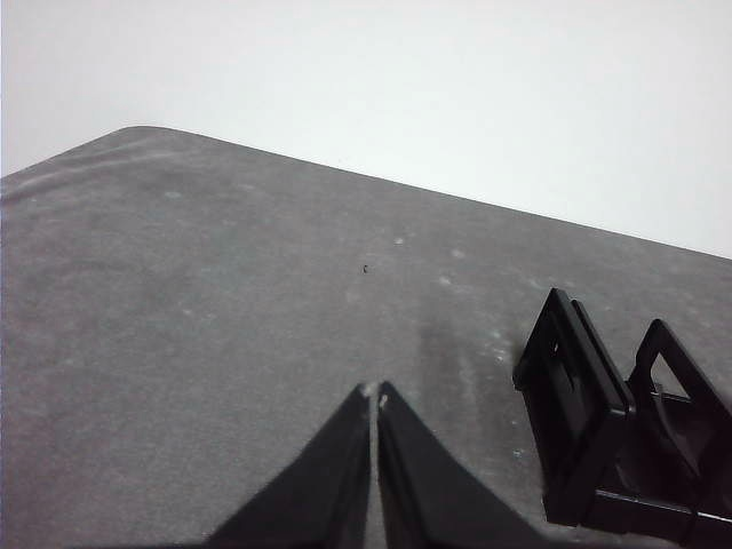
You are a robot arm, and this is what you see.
Looking through the camera, the spot at pixel (424, 334) is about four hundred ten millimetres away.
From where the picture was taken, the spot at pixel (205, 231) is about four hundred eighty-five millimetres away.
The camera is separated from the spot at pixel (546, 137) by six hundred seventy-seven millimetres.
The spot at pixel (86, 31) sits six hundred seventy-five millimetres from the camera.
